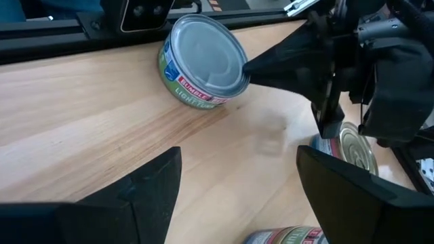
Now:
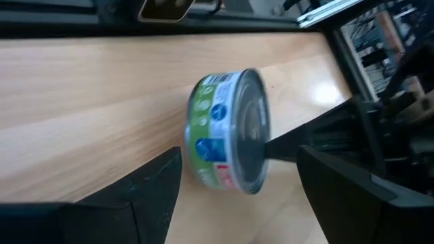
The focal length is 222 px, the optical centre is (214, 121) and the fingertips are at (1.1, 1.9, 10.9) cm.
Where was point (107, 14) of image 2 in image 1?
[92, 30]
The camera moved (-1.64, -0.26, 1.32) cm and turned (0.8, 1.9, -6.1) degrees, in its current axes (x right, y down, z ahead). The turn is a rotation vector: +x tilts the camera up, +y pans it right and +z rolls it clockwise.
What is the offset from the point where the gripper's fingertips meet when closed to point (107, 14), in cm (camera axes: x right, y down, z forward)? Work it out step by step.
Same point in image 1: (92, 30)
Lens distortion: small
Corrected for the turn = (92, 30) rotated by (-0.8, -1.9, 6.1) degrees = (93, 19)
Disparity in x = 93 - 107 = -14 px
Pixels from centre = 93 - 214 = -121 px
Depth = (focal length * move right - pixels from centre * move ahead) / disparity = (222 * (-1.64) - (-121) * 1.32) / (-14) = (-364.08 - (-159.72)) / (-14) = -204.36 / (-14) = 14.6 cm
Right of the camera ≈ -7.2 cm
Down from the camera ≈ -7.1 cm
Offset = (right, down, depth) - fingertips = (-7.2, -7.1, 14.6) - (1.1, 1.9, 10.9) = (-8.3, -9.0, 3.7) cm
Between the fingers? no
